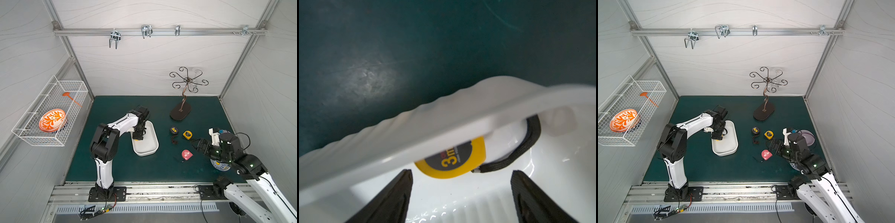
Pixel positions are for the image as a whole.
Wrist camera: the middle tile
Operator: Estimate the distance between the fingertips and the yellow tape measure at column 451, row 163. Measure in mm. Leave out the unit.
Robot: 13
